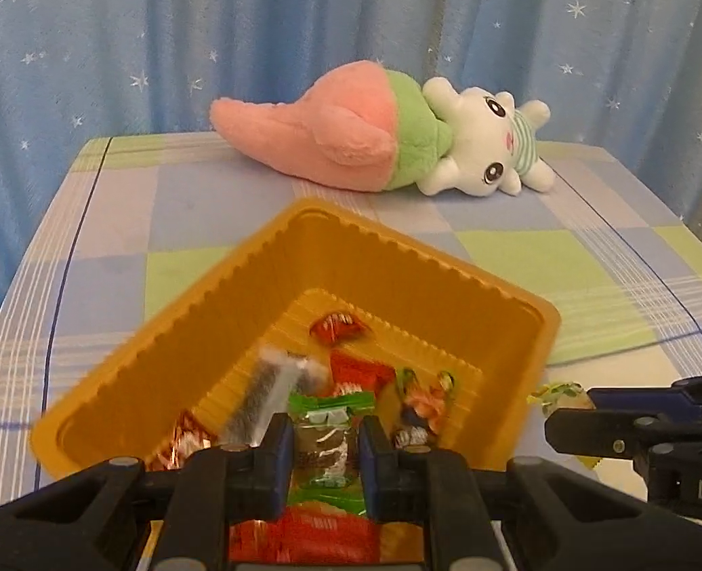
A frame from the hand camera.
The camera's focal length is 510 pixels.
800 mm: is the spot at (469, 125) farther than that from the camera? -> no
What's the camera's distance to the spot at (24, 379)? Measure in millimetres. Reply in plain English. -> Measured from the camera, the spot at (24, 379) is 304 mm away.
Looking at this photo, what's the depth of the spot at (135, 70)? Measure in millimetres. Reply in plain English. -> The spot at (135, 70) is at a depth of 583 mm.
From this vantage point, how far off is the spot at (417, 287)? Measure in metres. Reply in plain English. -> Relative to the camera, the spot at (417, 287) sits at a depth of 0.365 m.
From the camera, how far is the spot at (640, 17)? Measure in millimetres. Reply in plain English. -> From the lens, the spot at (640, 17) is about 709 mm away.
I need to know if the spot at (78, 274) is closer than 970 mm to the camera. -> yes
